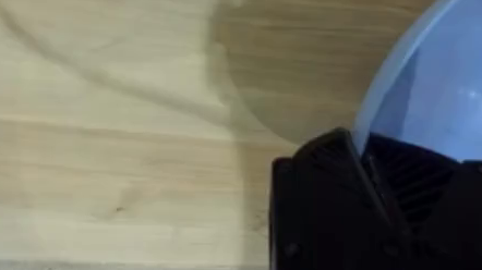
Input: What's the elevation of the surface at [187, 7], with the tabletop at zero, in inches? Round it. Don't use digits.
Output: Zero inches.
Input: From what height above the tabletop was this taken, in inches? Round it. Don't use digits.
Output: Ten inches.
